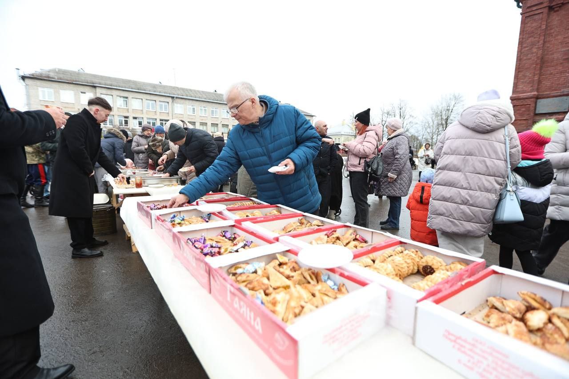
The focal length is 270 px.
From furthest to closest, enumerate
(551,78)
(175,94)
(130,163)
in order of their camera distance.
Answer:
(175,94), (551,78), (130,163)

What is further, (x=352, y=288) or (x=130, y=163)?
(x=130, y=163)

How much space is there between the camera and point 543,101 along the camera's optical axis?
393 inches

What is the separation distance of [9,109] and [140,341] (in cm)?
173

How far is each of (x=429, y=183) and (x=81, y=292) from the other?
374 cm

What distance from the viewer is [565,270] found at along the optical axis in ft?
10.5

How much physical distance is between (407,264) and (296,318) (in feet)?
2.00

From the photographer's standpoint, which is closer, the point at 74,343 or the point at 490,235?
the point at 74,343

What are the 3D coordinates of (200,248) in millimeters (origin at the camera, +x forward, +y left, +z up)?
(1363, 422, -294)

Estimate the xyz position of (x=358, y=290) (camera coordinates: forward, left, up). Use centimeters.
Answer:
(84, -23, -31)

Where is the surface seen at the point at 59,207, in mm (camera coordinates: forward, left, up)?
(3191, 2636, -209)

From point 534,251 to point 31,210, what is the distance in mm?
9263

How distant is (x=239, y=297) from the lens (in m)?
0.85

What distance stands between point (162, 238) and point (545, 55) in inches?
559

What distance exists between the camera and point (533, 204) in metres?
2.19

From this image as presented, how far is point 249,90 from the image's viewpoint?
2098 mm

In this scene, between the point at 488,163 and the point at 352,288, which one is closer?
the point at 352,288

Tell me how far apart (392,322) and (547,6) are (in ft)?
47.5

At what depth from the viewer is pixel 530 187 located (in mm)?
2219

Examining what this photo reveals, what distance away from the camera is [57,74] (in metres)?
30.6

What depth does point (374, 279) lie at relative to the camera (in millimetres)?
948

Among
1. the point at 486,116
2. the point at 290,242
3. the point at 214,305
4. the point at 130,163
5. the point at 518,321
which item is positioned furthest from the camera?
the point at 130,163

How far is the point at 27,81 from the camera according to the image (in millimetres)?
28516
